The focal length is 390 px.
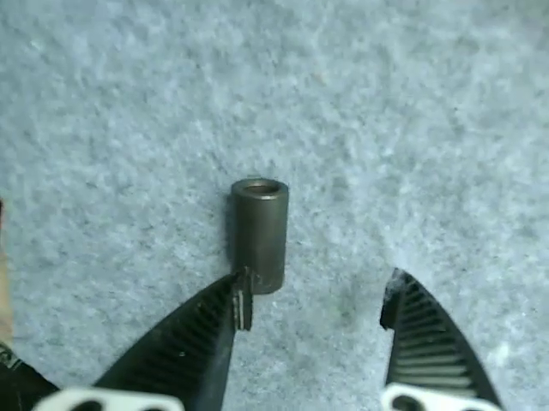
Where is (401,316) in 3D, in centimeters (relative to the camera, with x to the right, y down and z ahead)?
(3.1, 2.9, 10.2)

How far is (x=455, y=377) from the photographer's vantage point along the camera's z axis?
82 millimetres

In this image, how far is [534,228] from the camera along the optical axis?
0.130m

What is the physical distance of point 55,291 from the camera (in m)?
0.141

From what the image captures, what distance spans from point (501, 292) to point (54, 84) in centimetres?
16.2

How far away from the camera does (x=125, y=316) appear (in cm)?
14.5

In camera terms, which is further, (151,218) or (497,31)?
(151,218)

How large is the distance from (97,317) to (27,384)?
46 millimetres

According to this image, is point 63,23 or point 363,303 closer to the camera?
point 63,23

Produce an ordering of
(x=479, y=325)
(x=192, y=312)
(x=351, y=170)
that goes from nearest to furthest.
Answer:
1. (x=192, y=312)
2. (x=351, y=170)
3. (x=479, y=325)

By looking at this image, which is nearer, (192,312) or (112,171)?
(192,312)

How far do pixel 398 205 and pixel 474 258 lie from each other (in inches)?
1.34

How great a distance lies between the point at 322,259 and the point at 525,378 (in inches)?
3.86

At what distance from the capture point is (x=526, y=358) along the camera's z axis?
150mm

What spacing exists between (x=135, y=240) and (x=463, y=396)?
0.106m

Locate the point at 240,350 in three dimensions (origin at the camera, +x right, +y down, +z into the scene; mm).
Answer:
(-17, 56, 150)

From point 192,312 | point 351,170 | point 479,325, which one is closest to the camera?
point 192,312

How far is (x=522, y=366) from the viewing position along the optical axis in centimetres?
15.1

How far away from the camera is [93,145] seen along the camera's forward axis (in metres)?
0.121

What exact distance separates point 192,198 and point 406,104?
0.073 meters

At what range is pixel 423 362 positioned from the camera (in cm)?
8.6

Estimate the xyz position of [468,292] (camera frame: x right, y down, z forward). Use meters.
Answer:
(0.066, 0.031, 0.139)

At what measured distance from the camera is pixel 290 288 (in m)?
0.140
